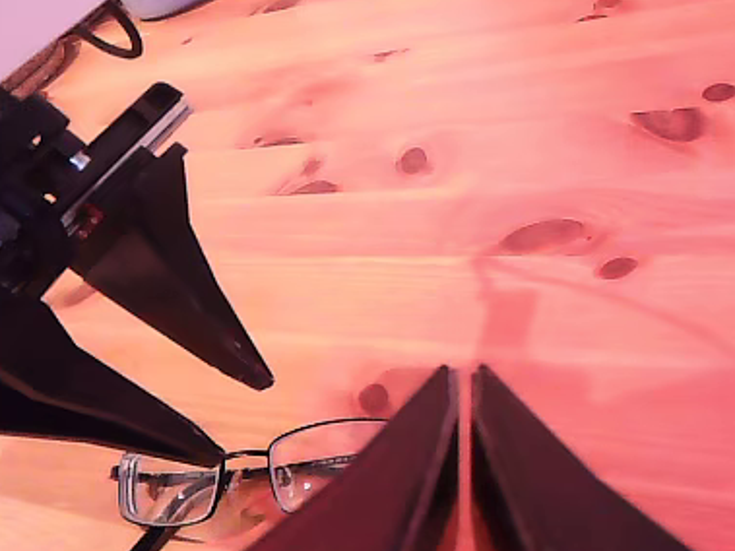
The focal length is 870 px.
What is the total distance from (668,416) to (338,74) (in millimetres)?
362

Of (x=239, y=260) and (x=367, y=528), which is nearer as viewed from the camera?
(x=367, y=528)

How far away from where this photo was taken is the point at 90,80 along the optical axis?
77.9cm

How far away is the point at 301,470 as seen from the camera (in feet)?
1.06

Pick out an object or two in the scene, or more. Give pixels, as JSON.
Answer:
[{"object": "glasses", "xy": [233, 472]}]

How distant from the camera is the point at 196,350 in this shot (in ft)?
1.02

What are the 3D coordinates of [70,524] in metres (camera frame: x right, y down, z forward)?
(-0.112, 0.094, 0.358)

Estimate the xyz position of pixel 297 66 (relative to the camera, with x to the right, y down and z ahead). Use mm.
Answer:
(-48, -144, 603)

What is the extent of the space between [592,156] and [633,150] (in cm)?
1.9

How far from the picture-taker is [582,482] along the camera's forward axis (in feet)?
0.31

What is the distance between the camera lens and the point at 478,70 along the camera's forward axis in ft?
1.60

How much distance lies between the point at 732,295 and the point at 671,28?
19.5 centimetres

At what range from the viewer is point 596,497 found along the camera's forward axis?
91mm

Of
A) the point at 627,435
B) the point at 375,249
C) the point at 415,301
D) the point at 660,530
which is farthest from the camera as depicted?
the point at 375,249

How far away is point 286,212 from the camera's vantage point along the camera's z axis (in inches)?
18.25

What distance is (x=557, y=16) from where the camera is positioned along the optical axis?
494 mm

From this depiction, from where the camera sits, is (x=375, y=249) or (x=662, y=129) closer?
(x=662, y=129)
